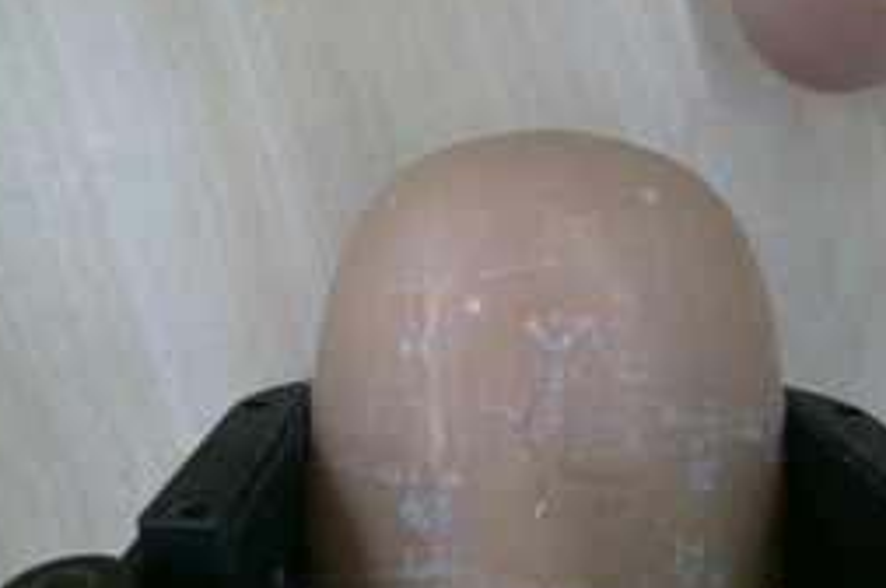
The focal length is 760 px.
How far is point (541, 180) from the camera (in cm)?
7.6
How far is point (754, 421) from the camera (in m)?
0.079
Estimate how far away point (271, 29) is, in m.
0.148
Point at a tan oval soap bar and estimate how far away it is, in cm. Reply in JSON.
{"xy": [544, 393], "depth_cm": 7.2}
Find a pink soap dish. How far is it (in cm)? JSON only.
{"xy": [859, 22], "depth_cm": 12.8}
